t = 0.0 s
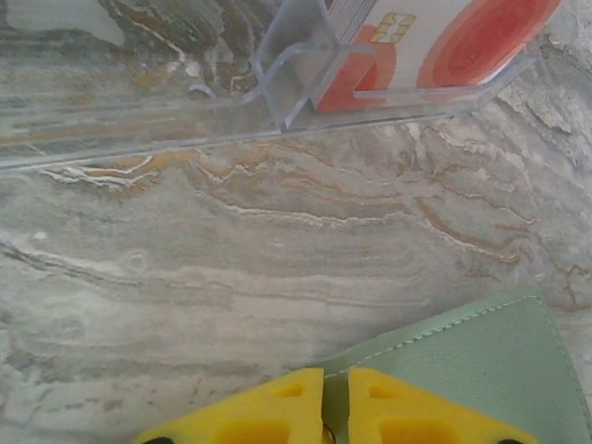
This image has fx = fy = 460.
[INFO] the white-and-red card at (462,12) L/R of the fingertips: right
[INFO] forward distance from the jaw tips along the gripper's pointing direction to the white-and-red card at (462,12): 64mm
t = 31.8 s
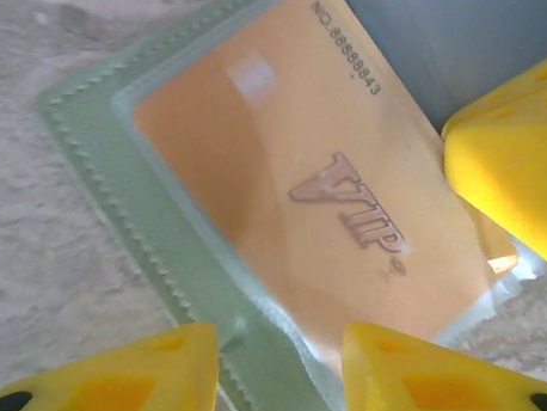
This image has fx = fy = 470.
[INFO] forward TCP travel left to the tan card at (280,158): 28mm
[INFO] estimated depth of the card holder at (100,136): 103mm
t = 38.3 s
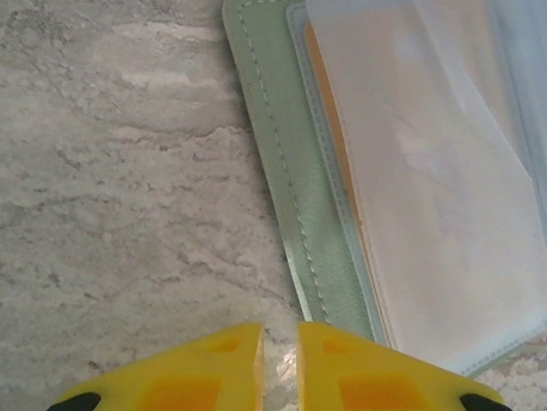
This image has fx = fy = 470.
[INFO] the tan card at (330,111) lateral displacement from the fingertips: 12mm to the right
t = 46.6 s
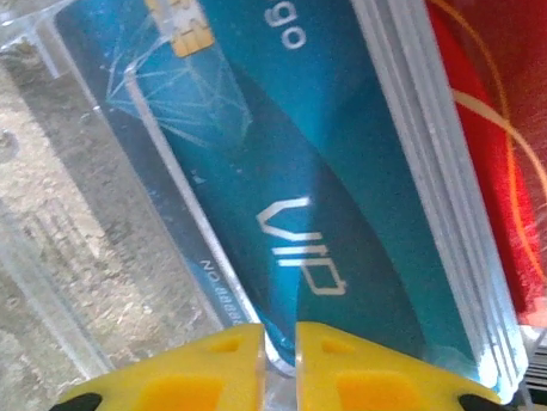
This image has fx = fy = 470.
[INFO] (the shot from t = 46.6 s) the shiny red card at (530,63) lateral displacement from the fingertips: 37mm to the right
